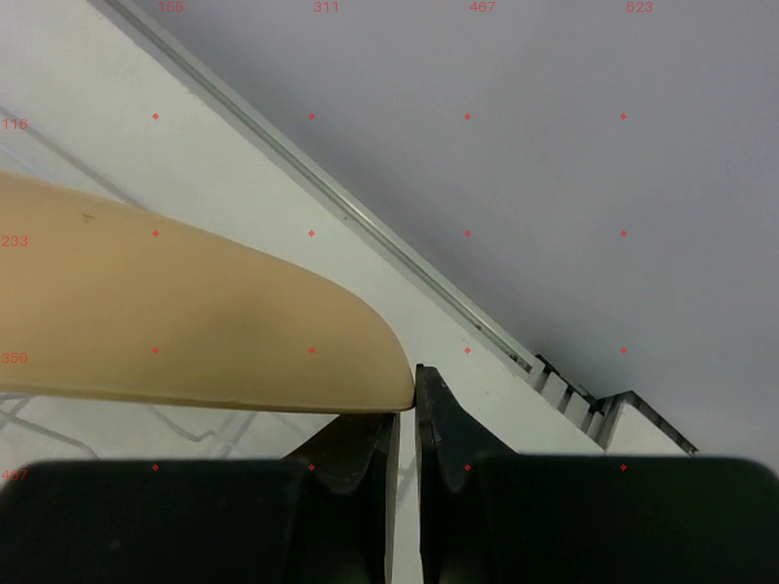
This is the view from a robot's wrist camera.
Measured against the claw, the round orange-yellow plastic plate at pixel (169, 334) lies left.
